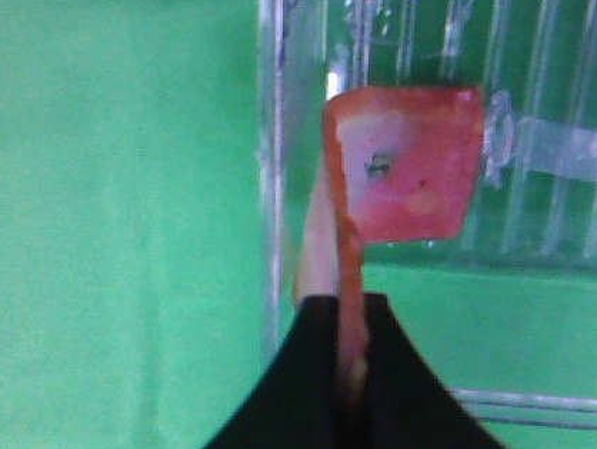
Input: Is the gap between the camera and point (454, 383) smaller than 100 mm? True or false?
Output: false
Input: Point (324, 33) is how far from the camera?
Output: approx. 172 mm
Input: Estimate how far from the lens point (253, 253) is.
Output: approx. 207 mm
